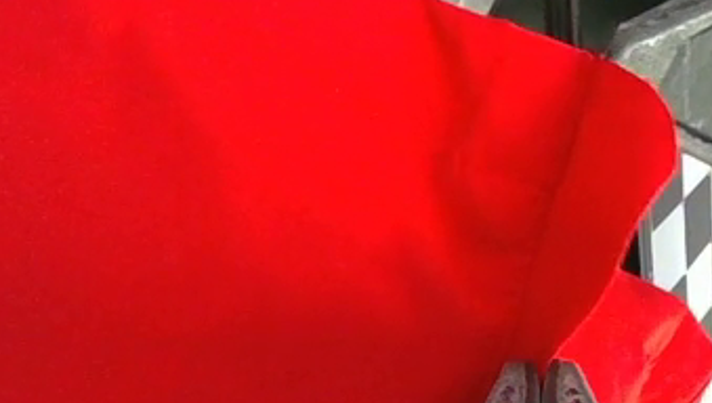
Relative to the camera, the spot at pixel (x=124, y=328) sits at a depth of 17.6 cm.
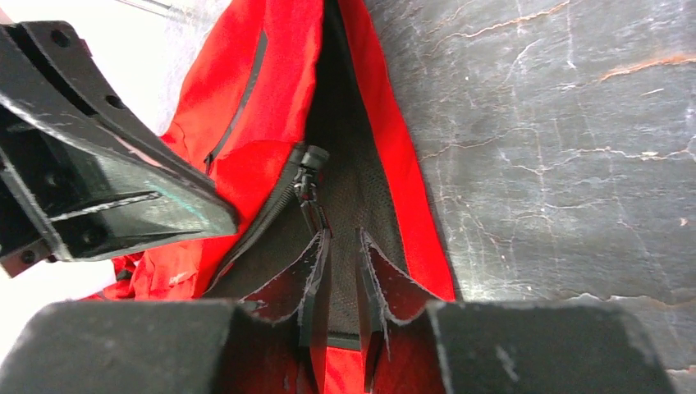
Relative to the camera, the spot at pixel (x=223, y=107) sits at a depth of 38.8 cm.
